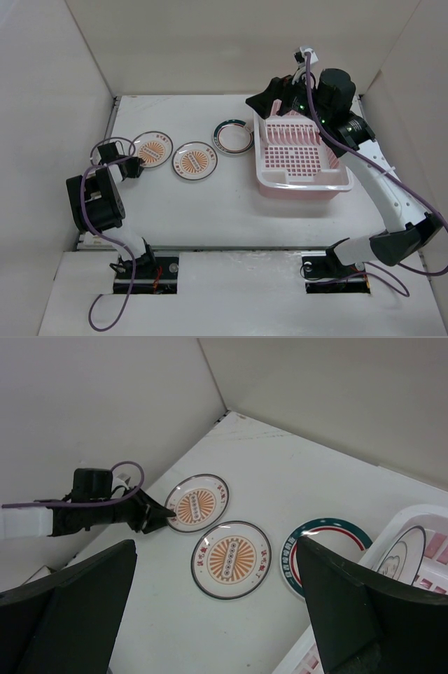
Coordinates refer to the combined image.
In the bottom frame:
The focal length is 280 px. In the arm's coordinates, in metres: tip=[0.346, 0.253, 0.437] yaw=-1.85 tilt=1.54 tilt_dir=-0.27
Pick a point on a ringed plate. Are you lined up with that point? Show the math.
Ringed plate: at (400, 554)
Going straight down, the gripper lands at: (295, 663)
Gap right in the image ≈ 0.180 m
Gap up in the image ≈ 0.111 m
Image right, in the arm's axes = (cos(yaw), sin(yaw)) = (cos(-1.85), sin(-1.85)) = (-0.276, -0.961)
Image up, in the arm's axes = (-sin(yaw), cos(yaw)) = (0.961, -0.276)
Move = gap right · image right + gap up · image up = 0.180 · (-0.276, -0.961) + 0.111 · (0.961, -0.276) = (0.057, -0.204) m
Target = tip + move = (0.346, 0.253) + (0.057, -0.204) = (0.403, 0.049) m
Length of the move = √(0.057² + (-0.204)²) = 0.212 m
Lined up (within 0.02 m)? 0.212 ≥ 0.02, so no
